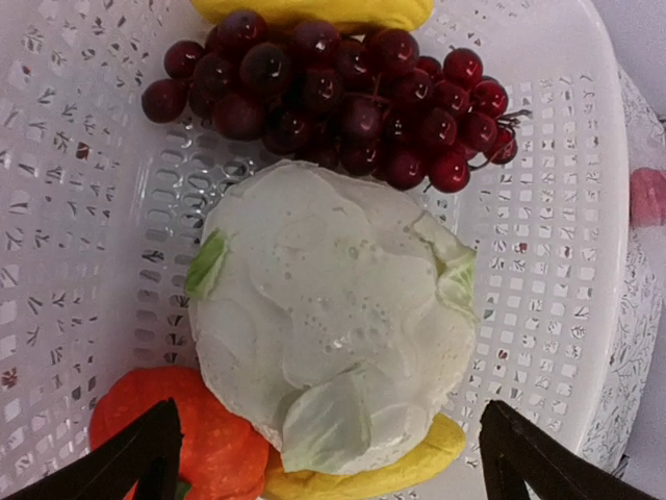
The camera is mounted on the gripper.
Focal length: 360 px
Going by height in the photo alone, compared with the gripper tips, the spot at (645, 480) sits lower.
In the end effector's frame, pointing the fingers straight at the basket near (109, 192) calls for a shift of 11 centimeters to the left and 5 centimeters up.
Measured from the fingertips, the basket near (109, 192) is 14 centimeters away.
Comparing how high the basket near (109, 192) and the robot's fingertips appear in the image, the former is higher.
